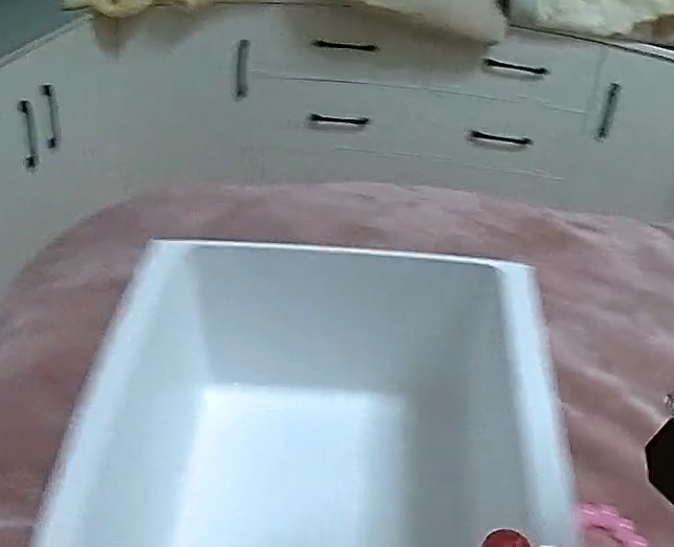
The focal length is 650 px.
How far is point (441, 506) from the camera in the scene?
30.5cm

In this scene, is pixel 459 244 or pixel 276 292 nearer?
pixel 276 292

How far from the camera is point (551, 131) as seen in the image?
4.425 feet

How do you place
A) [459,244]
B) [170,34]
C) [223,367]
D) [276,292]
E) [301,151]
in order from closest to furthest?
[276,292], [223,367], [459,244], [170,34], [301,151]

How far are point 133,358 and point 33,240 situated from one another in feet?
3.380

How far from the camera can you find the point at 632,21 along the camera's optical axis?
116.4cm

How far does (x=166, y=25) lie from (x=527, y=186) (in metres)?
0.901

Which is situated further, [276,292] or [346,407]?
[346,407]

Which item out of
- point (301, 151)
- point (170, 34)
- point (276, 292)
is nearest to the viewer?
point (276, 292)

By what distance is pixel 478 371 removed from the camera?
28.8 centimetres

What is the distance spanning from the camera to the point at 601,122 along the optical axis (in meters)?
1.314

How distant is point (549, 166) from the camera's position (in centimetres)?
139.4

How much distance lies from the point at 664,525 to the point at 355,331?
0.649 ft

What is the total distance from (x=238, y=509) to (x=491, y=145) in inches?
48.13

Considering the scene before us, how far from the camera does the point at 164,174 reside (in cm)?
153.5

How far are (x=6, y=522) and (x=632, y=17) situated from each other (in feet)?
4.341

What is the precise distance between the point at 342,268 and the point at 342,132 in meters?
1.165

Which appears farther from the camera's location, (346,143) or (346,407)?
(346,143)

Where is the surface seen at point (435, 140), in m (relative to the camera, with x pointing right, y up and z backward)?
(0.208, 0.299, -1.413)

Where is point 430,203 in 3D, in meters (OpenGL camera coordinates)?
(0.071, 0.055, -0.501)

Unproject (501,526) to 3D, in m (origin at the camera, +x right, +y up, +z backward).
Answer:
(0.059, -0.093, -0.219)

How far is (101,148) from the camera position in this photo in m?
1.392

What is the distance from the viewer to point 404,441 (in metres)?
0.341
